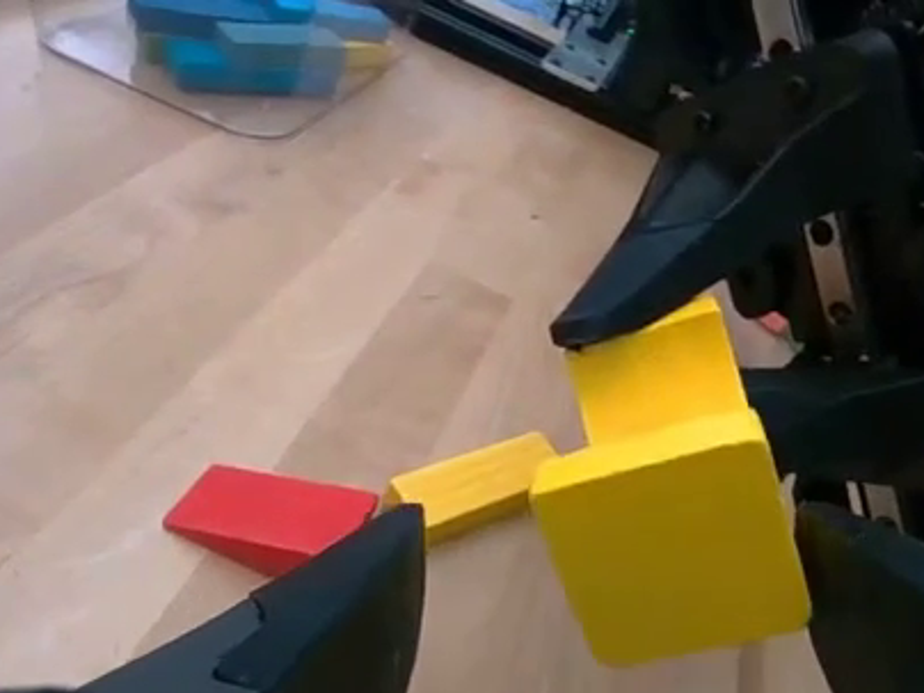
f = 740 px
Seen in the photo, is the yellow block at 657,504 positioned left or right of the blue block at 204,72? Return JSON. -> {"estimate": "right"}
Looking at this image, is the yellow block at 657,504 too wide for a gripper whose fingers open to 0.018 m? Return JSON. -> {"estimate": true}
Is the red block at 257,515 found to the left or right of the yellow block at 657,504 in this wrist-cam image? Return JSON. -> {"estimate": "left"}
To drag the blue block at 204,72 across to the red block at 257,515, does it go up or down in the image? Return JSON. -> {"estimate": "down"}
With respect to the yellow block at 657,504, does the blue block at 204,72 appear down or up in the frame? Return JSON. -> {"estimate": "up"}
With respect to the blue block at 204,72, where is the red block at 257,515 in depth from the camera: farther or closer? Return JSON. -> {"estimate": "closer"}
